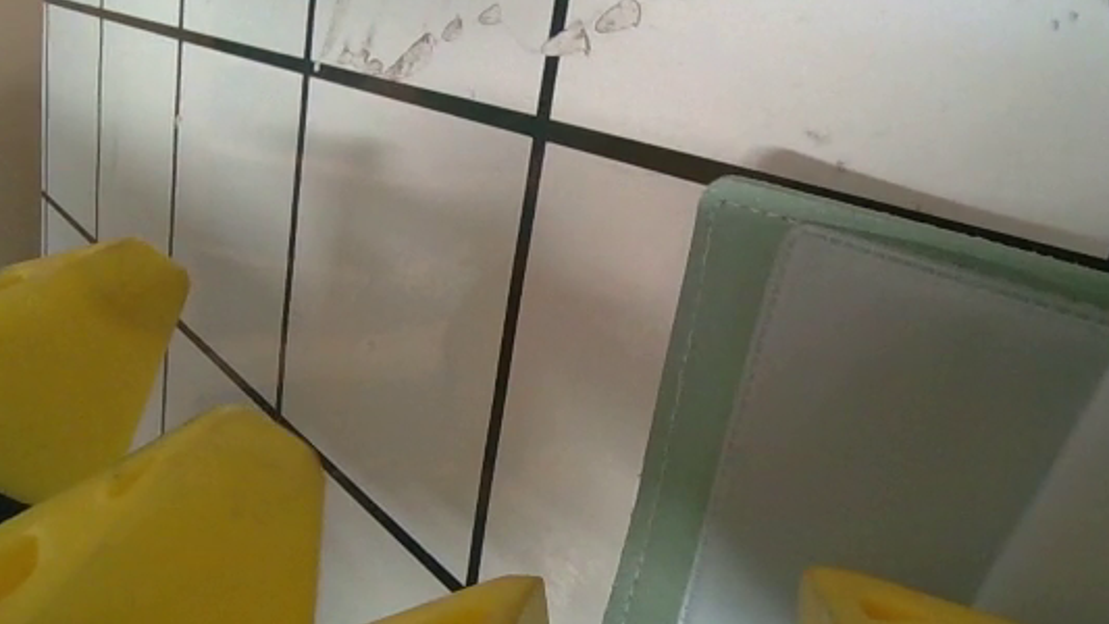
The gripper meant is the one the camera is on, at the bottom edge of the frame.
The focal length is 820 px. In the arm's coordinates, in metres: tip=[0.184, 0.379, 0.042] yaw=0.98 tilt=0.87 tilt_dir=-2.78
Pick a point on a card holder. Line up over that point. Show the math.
Card holder: at (966, 431)
Going straight down, the gripper lands at: (800, 563)
Error right in the image ≈ 0.024 m
Error up in the image ≈ 0.021 m
Image right, in the arm's axes = (cos(yaw), sin(yaw)) = (cos(0.98), sin(0.98)) = (0.557, 0.830)
Image up, in the arm's axes = (-sin(yaw), cos(yaw)) = (-0.830, 0.557)
Move = error right × image right + error up × image up = 0.024 × (0.557, 0.830) + 0.021 × (-0.830, 0.557) = (-0.004, 0.032) m
New position = tip + move = (0.184, 0.379) + (-0.004, 0.032) = (0.180, 0.411) m
Distance to move = √((-0.004)² + 0.032²) = 0.032 m
Lined up already (within 0.02 m)? 0.032 ≥ 0.02, so no
